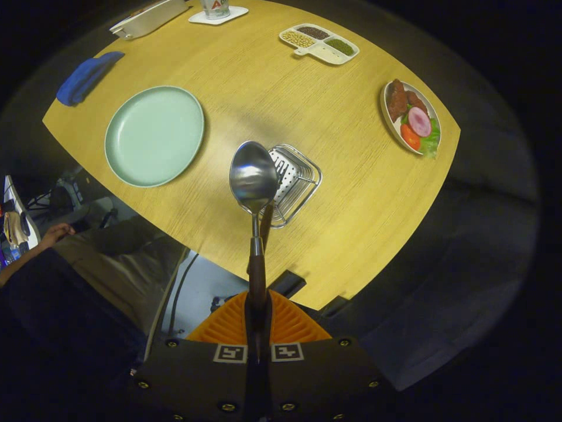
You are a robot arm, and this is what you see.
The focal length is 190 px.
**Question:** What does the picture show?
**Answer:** A gripper holds a metal ladle over a wooden table with a plate, a wire holder, a divided tray and a bowl of food.

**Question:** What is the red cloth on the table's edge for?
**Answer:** The cloth is blue, not red; its use isn't clear.

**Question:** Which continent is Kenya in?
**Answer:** Kenya is in Africa.

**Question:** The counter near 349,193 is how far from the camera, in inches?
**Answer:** 13.7 inches

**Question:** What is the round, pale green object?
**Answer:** A plate.

